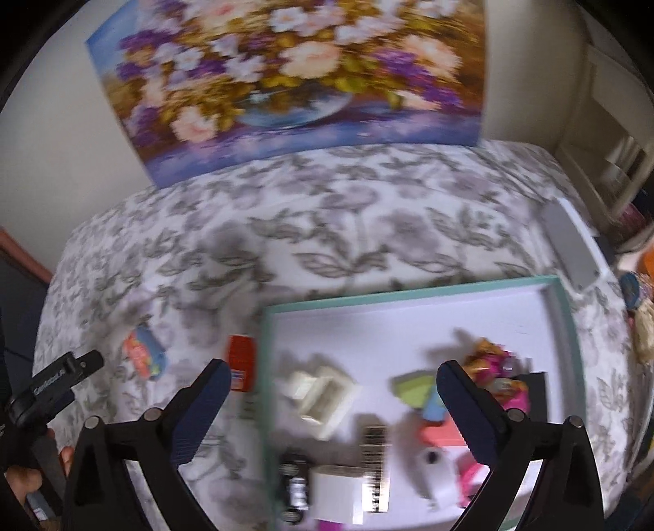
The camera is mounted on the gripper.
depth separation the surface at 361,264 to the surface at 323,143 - 3.3 in.
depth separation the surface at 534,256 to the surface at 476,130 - 2.3 in.
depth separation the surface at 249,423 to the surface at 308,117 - 3.9 in.
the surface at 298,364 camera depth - 8.4 in.
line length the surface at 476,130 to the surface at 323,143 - 9.4 in.
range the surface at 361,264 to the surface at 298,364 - 4.5 in.
